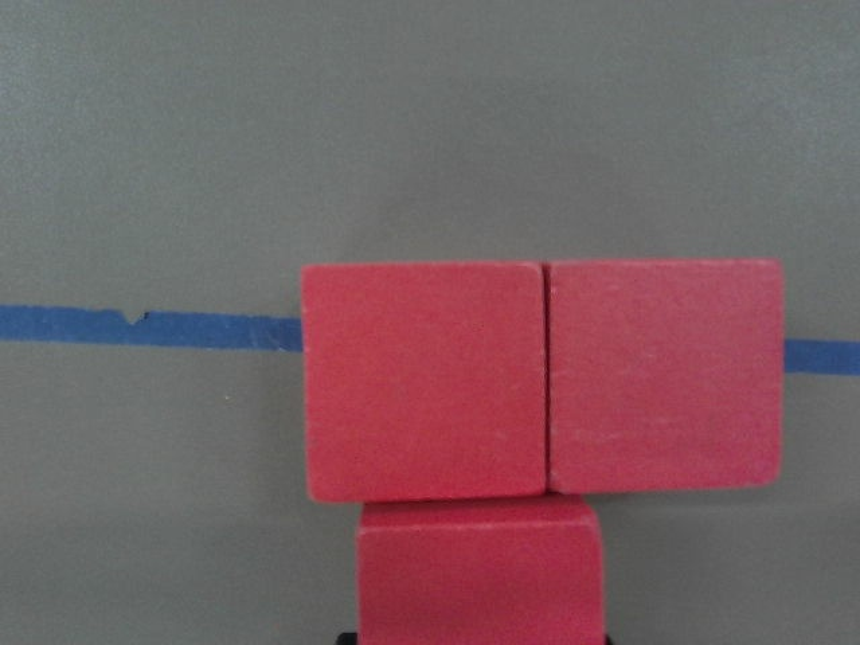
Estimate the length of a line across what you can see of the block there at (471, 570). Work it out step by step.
Actual span: about 5.0 cm
Endpoints: (358, 570), (601, 570)
Span in the image = 601 - 358 = 243 px
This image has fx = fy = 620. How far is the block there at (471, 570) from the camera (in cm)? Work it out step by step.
Distance from the camera = focal length * actual span / span in the image = 620 * 5.0 / 243 = 12.8 cm
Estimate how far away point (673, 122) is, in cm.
18.1
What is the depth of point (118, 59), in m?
0.172
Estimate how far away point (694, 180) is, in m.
0.182
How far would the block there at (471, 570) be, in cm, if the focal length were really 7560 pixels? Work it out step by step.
Distance from the camera = focal length * actual span / span in the image = 7560 * 5.0 / 243 = 155.6 cm
